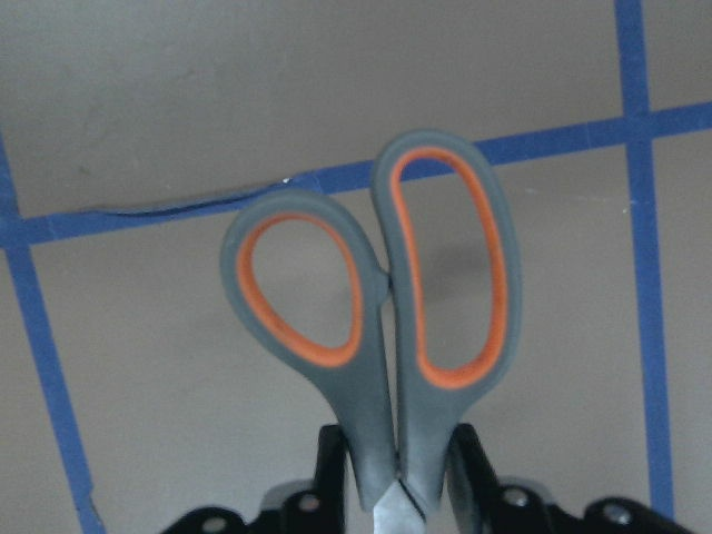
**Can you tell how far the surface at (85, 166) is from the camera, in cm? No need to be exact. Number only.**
19

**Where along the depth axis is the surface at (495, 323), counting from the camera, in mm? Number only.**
195

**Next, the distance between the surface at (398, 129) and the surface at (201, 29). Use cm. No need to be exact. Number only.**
8

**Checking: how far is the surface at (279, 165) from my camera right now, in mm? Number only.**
195

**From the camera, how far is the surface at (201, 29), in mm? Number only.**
187

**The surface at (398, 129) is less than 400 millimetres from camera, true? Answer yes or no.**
Yes.

